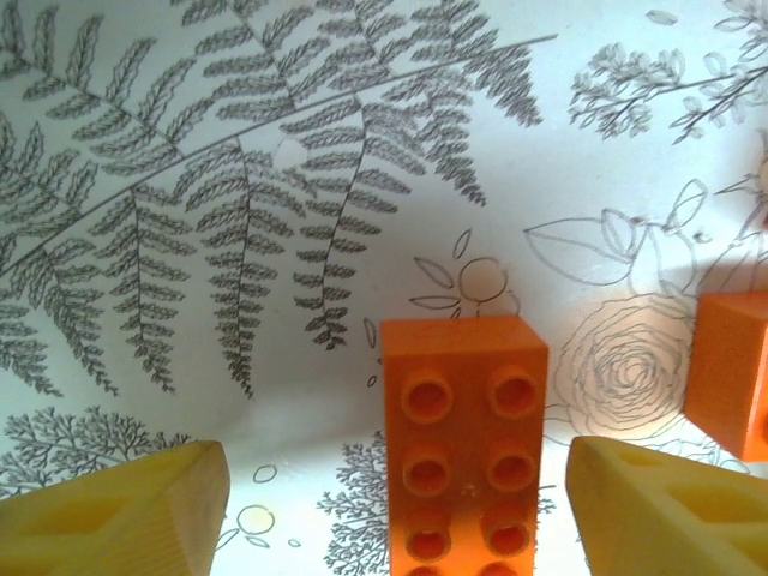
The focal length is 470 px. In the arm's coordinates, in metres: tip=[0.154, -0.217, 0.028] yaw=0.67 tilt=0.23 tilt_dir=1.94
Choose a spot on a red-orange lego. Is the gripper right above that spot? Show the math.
Red-orange lego: pixel (465, 381)
Spot straight below the gripper: (397, 459)
Offset right in the picture: about 0.012 m
Offset up in the picture: about 0.018 m
Picture right, in the arm's axes = (cos(yaw), sin(yaw)) = (cos(0.67), sin(0.67)) = (0.784, 0.621)
Picture up, in the arm's axes = (-sin(yaw), cos(yaw)) = (-0.621, 0.784)
Move = offset right * picture right + offset up * picture up = 0.012 * (0.784, 0.621) + 0.018 * (-0.621, 0.784) = (-0.002, 0.022) m
Target = tip + move = (0.154, -0.217) + (-0.002, 0.022) = (0.152, -0.195) m
Distance to move = sqrt((-0.002)^2 + 0.022^2) = 0.022 m
Lined up (within 0.02 m)? 0.022 >= 0.02, so no
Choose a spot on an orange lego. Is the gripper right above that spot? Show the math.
Orange lego: pixel (726, 396)
Spot straight below the gripper: (397, 459)
Offset right in the picture: about 0.072 m
Offset up in the picture: about 0.008 m
Picture right, in the arm's axes = (cos(yaw), sin(yaw)) = (cos(0.67), sin(0.67)) = (0.784, 0.621)
Picture up, in the arm's axes = (-sin(yaw), cos(yaw)) = (-0.621, 0.784)
Move = offset right * picture right + offset up * picture up = 0.072 * (0.784, 0.621) + 0.008 * (-0.621, 0.784) = (0.051, 0.051) m
Target = tip + move = (0.154, -0.217) + (0.051, 0.051) = (0.205, -0.166) m
Distance to move = sqrt(0.051^2 + 0.051^2) = 0.072 m
Lined up (within 0.02 m)? 0.072 >= 0.02, so no
